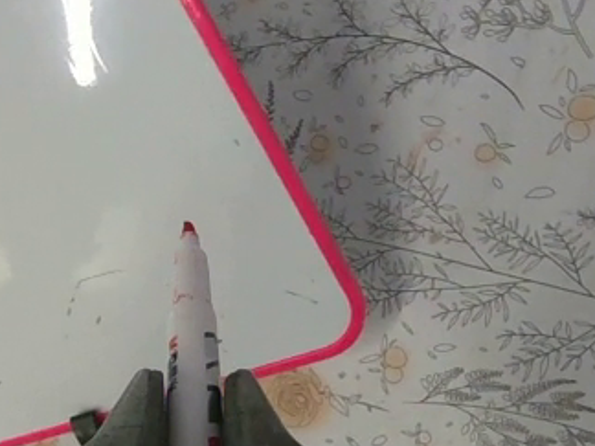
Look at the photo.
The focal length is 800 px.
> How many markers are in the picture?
There is one marker.
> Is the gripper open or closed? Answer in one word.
Closed
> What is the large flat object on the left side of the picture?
It is a whiteboard with a pinkish-red border.
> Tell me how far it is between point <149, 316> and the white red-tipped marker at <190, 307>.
about 0.182 m
